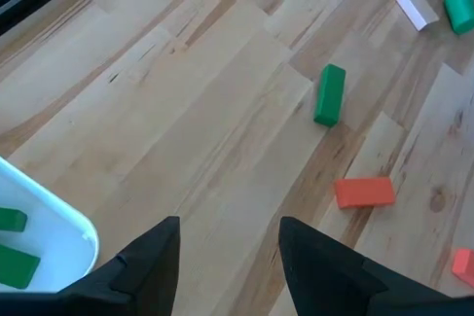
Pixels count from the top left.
What two moves in the plane normal to the approach direction would put the TCP in line with the green bar block located at 333,74, in centimeters? Just the number. Positive means right and down. -> [13.8, -4.4]
What lateral offset separates the red block located at 361,193 from the gripper's fingertips, in centimeters? Just the number. Use signs: + is right. -> 15.1
How far must I push the gripper forward so the fingertips line up with the green bar block located at 333,74, in centimeters? Just the number. -> 29.2
Where along the depth axis is the red block located at 361,193, counting from the camera, in centimeters? Just the number. -> 32.7
